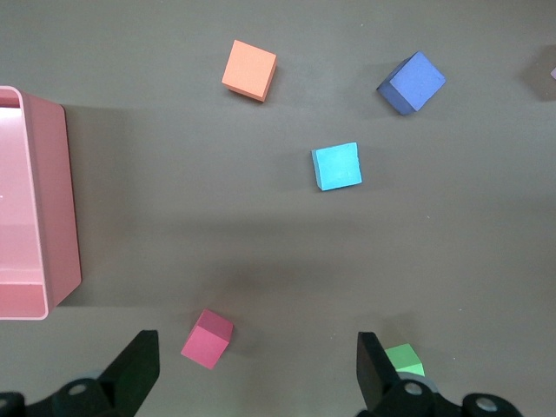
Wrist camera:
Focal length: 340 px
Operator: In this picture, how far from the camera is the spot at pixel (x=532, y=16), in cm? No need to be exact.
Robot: Depth: 51 cm.
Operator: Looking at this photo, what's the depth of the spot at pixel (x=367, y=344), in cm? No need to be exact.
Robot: About 14 cm from the camera.
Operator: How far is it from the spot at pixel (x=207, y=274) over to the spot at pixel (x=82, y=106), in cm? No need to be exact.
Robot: Looks like 34 cm.
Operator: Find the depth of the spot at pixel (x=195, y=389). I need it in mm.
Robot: Roughly 622 mm from the viewpoint.
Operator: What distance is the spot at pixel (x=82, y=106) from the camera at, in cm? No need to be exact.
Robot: It's about 52 cm away.
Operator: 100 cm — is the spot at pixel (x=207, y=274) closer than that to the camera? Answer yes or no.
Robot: Yes.
